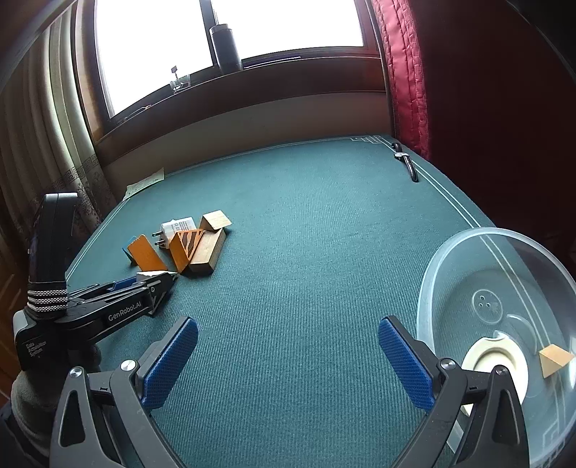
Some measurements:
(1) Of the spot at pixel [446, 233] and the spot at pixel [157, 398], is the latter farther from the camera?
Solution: No
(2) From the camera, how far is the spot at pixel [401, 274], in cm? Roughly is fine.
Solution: 18 centimeters, roughly.
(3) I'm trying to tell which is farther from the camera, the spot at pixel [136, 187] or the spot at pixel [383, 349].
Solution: The spot at pixel [136, 187], it's more distant.
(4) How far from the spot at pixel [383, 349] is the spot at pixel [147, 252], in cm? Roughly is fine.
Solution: The distance is about 27 centimeters.
